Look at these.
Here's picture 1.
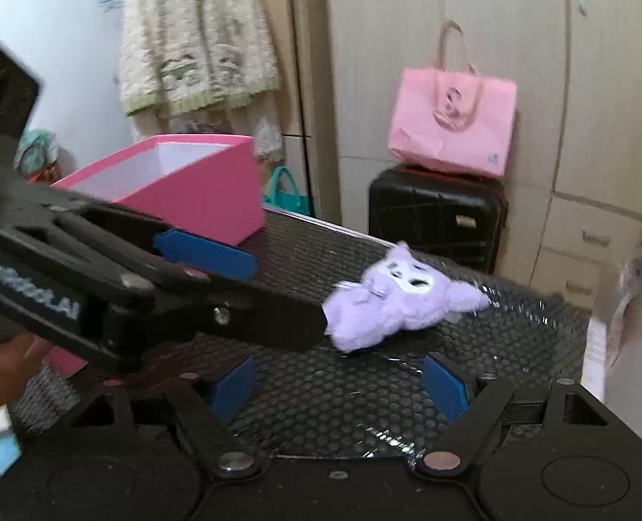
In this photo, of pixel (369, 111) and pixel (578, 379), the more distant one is pixel (369, 111).
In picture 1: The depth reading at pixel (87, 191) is 38.5 cm.
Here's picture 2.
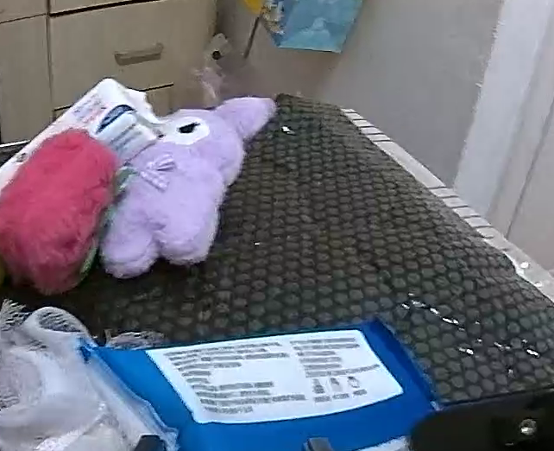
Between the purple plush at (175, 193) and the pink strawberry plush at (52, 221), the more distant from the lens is the purple plush.
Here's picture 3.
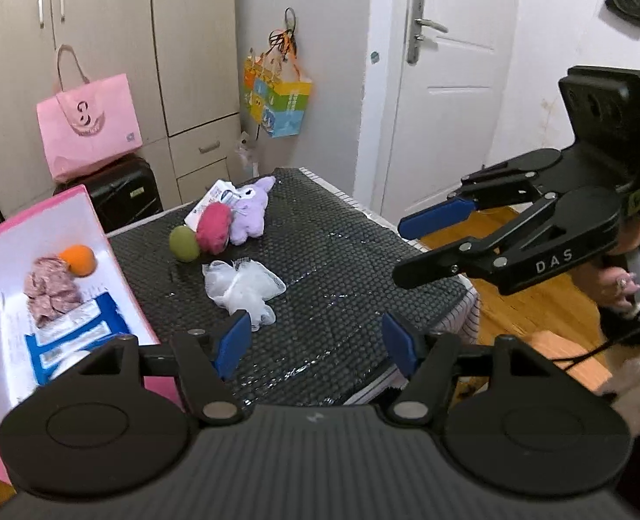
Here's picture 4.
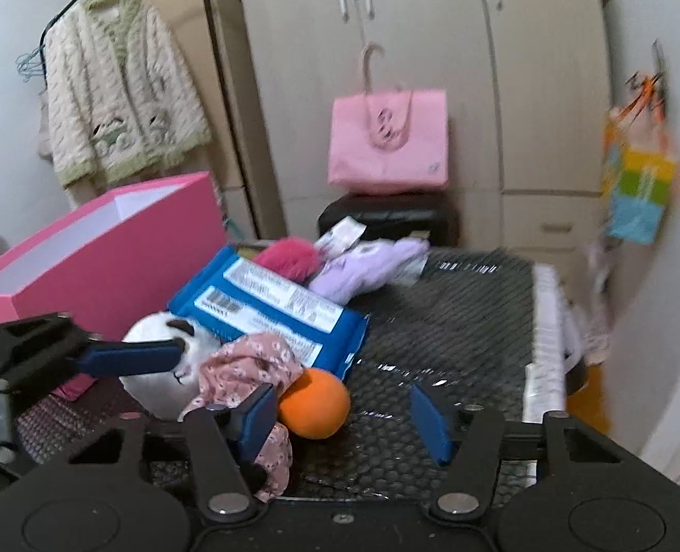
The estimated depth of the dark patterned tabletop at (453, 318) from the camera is 30.0 cm.
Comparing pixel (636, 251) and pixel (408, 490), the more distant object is pixel (636, 251).
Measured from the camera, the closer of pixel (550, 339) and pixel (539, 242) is pixel (550, 339).
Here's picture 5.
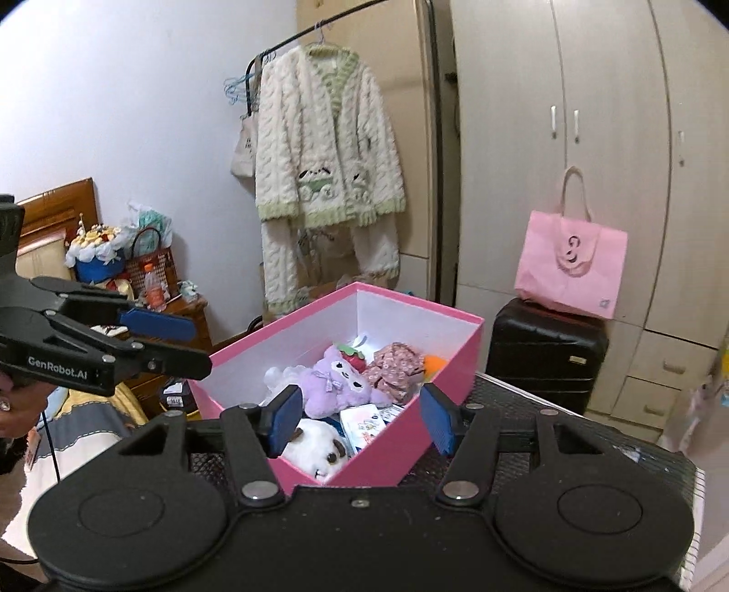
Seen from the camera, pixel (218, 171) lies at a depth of 139.1 cm.
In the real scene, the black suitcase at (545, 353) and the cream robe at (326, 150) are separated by 91.7 cm, point to point.
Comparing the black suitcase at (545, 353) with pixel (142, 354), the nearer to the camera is pixel (142, 354).
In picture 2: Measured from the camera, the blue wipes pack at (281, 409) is 17.8 cm away.
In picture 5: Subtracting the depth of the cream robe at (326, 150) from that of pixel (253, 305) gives 74.4 cm.
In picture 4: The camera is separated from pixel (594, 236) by 102.6 cm.
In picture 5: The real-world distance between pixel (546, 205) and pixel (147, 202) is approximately 152.9 cm.
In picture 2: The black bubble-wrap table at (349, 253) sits 30.5 cm from the camera.
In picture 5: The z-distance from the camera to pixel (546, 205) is 90.4 cm.
